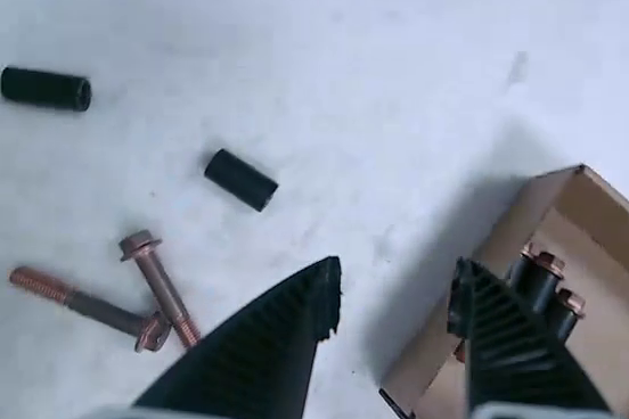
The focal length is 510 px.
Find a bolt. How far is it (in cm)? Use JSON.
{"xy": [150, 330], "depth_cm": 22.9}
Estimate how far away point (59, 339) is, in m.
0.232
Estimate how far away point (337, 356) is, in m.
0.257
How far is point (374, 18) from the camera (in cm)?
27.4
